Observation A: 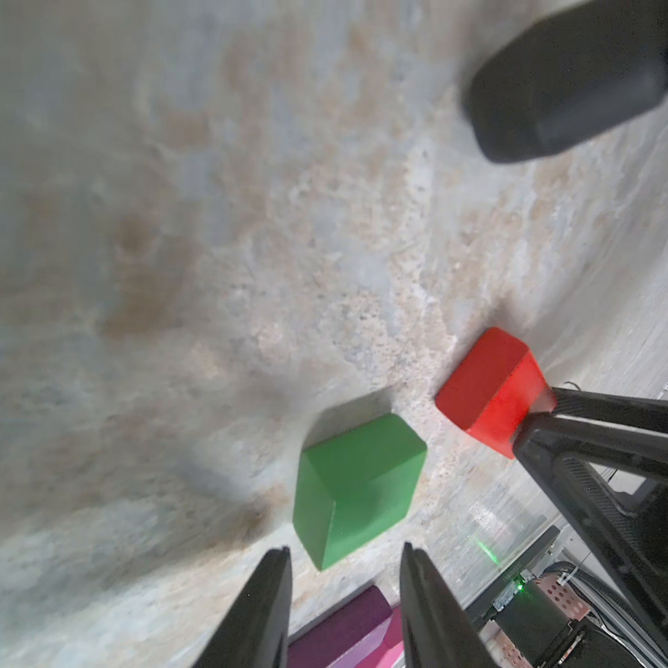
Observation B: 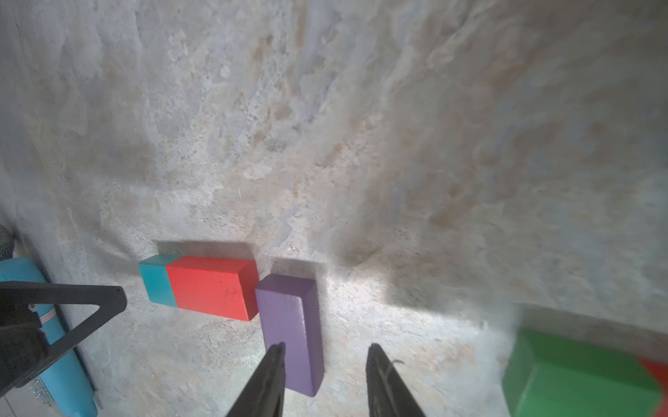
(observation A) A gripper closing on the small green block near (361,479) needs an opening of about 40mm.
